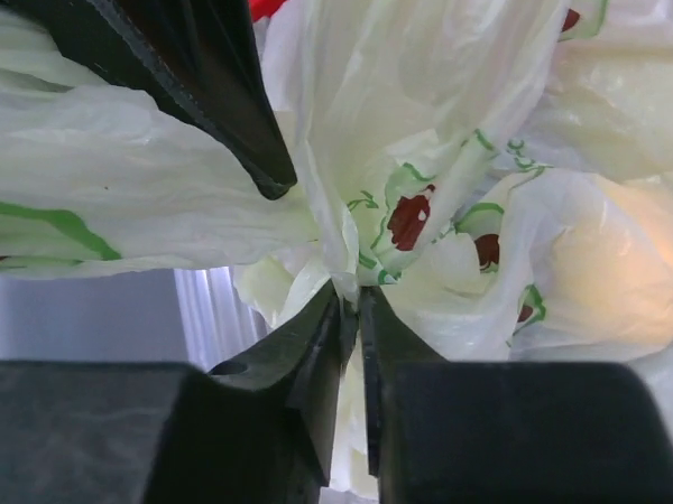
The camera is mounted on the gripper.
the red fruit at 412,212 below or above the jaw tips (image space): above
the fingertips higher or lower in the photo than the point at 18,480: higher
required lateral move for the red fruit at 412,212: right
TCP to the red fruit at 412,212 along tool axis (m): 0.023
